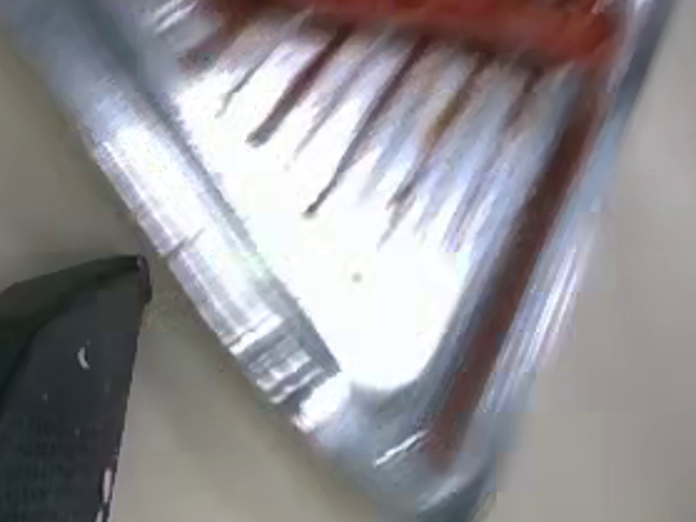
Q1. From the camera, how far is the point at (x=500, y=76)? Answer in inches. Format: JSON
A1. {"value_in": 6.8}

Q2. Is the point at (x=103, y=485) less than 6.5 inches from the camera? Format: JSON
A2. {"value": true}

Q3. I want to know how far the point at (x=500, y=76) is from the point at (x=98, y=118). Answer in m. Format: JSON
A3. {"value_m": 0.091}

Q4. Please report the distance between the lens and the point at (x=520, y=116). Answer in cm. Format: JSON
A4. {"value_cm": 17.7}

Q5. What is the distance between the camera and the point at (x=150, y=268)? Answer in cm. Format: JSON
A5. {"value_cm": 10.7}

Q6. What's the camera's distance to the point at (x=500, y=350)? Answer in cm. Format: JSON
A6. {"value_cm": 16.1}

